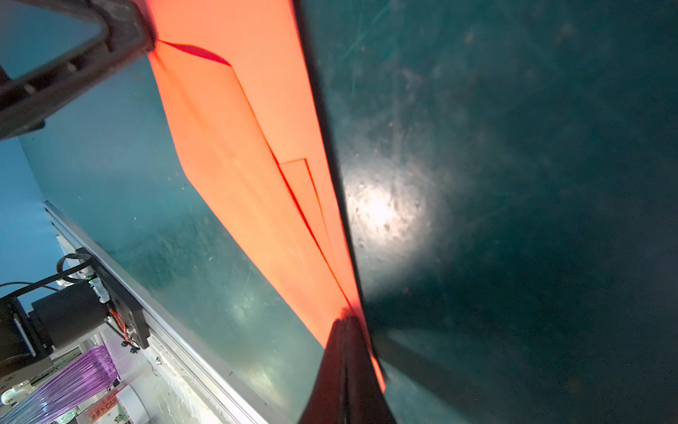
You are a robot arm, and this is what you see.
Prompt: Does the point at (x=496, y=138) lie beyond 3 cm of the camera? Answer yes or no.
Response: yes

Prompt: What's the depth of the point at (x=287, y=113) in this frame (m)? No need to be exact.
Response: 0.08 m or so.

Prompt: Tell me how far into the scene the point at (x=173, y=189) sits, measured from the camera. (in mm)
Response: About 139 mm from the camera.

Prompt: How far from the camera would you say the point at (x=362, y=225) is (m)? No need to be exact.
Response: 0.08 m from the camera.

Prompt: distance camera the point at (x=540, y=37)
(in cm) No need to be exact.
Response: Looks like 4 cm.

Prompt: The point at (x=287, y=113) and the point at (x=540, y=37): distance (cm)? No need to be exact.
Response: About 6 cm apart.

